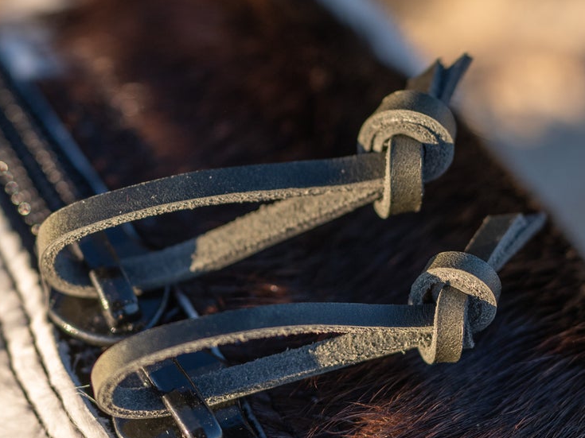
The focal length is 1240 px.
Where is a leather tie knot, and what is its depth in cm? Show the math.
Location: (408, 146)
Opposite edges: (395, 215), (421, 91)
Size in the image = √((421 − 395)² + (215 − 91)²) = 127 px
Actual size ≈ 1.6 cm
Depth = focal length × actual size / size in the image = 1240 × 1.6 / 127 = 15.6 cm
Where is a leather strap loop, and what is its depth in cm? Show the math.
Location: (338, 323)
Opposite edges: (93, 393), (538, 227)
Size in the image = √((538 − 93)² + (393 − 227)²) = 475 px
Actual size ≈ 5.7 cm
Depth = focal length × actual size / size in the image = 1240 × 5.7 / 475 = 14.9 cm
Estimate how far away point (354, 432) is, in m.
0.153
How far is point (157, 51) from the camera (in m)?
0.197
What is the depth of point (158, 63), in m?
0.195
